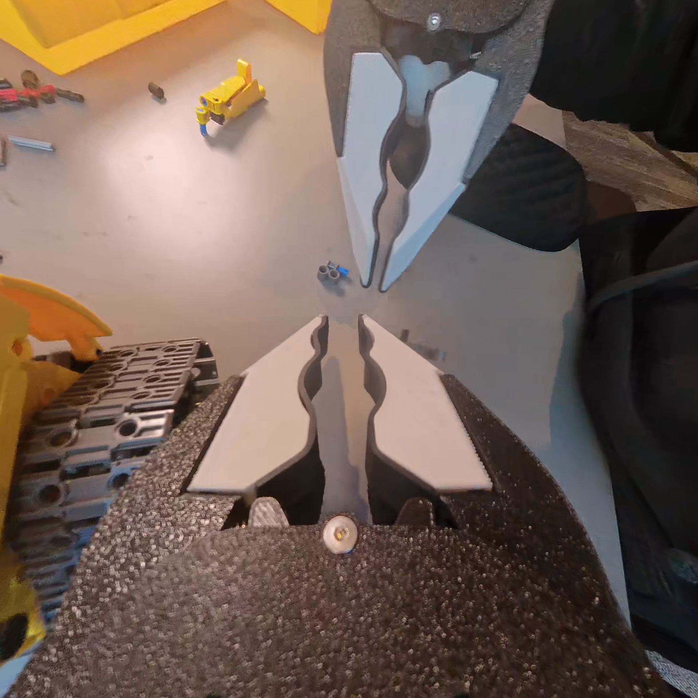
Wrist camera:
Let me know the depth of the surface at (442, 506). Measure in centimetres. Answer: 6.2
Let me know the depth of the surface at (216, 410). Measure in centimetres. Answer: 8.2
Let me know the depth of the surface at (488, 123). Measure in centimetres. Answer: 13.1
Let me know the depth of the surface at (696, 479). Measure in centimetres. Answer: 14.7
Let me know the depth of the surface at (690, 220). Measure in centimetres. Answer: 19.9
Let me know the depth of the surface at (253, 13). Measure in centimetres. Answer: 29.1
